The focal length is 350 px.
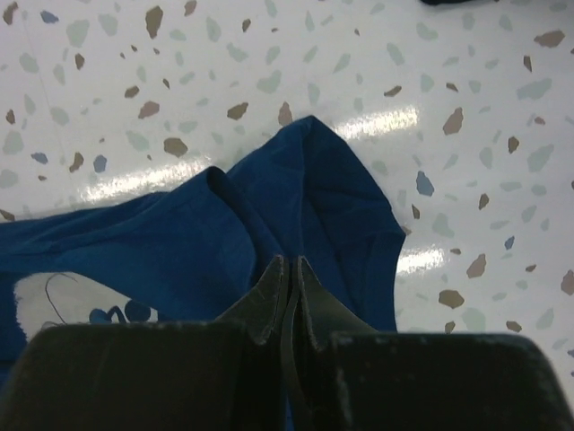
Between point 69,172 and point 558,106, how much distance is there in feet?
1.342

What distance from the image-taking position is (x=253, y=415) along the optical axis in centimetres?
5.1

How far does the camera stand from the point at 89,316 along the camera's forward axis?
32.7cm

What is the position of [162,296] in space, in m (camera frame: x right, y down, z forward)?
(-0.109, 0.063, 0.292)

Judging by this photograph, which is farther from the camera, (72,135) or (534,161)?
(72,135)

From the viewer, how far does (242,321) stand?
0.081 m

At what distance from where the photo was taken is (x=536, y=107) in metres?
0.270

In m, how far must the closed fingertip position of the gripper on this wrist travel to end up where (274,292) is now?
0.049

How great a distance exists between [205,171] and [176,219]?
0.162ft

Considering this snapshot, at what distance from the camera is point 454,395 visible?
0.098ft

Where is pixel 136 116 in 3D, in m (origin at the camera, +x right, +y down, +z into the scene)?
(-0.134, -0.089, 0.299)

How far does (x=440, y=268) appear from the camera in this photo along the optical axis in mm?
295

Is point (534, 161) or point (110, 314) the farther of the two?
point (110, 314)

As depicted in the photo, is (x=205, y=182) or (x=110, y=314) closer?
(x=205, y=182)

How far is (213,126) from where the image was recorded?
295 millimetres

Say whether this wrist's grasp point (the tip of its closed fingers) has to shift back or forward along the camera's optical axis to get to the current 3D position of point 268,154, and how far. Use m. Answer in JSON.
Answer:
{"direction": "forward", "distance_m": 0.128}

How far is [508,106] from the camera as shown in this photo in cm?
27.2

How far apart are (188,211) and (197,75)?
0.368 ft

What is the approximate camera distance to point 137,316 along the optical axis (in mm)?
323

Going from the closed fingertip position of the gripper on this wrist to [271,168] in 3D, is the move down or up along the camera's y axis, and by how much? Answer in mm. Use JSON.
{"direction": "up", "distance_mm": 59}

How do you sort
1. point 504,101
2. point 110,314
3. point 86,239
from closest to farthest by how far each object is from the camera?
point 504,101, point 86,239, point 110,314

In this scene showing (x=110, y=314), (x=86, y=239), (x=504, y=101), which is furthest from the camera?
(x=110, y=314)

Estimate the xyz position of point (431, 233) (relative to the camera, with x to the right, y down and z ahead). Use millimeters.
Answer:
(114, 11, 291)

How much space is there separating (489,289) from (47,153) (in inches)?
15.80

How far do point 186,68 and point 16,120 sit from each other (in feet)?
0.536

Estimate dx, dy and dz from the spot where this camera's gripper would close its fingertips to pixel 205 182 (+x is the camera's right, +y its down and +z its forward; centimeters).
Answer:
(-6.7, -4.7, 12.2)

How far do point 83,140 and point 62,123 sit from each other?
24 millimetres
